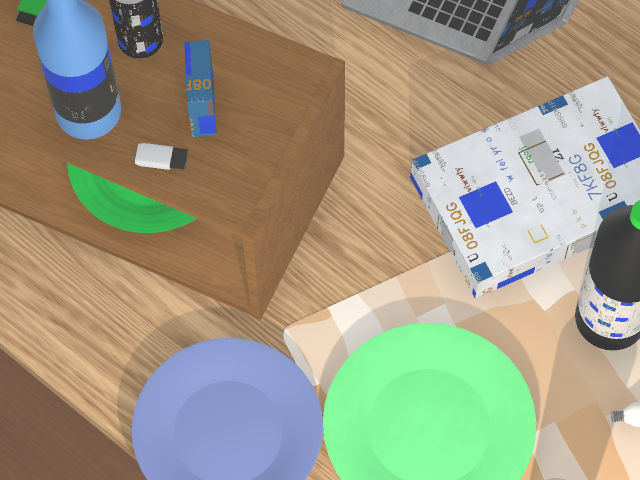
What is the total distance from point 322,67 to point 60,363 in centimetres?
48.8

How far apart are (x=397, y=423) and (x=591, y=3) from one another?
25.07 inches

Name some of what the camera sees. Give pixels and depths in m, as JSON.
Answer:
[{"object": "plate", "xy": [429, 409], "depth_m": 2.451}]

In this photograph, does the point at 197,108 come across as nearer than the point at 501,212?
Yes

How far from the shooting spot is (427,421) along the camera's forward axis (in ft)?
8.023

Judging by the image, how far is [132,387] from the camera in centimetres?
247.2

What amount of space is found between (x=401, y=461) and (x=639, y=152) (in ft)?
1.603

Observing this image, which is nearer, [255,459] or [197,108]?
[197,108]

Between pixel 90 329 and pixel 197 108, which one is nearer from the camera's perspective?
pixel 197 108

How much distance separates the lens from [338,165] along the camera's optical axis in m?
2.582

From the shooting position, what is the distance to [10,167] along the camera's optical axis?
257.8cm

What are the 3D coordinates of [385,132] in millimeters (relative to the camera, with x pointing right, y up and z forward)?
(84, 137, 2607)

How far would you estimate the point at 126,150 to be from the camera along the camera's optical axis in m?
2.322

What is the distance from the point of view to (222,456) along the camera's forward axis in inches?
95.73

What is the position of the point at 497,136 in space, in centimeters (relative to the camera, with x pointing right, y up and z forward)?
(22.1, 12.9, 254.2)

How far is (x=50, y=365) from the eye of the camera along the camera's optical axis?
2.484 metres

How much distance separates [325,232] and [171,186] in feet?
1.009

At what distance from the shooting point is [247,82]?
2.356m
